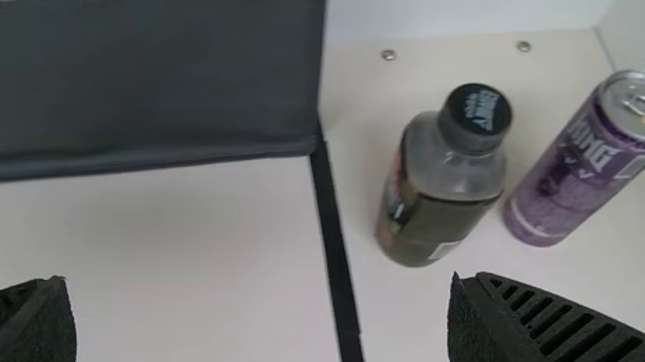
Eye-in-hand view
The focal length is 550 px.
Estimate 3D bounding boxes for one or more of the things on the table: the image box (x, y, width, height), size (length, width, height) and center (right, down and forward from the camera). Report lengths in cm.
1. plastic bottle: [376, 84, 137, 183], [6.6, 4.8, 16.6], [7.6, 1.1, 38.4] cm

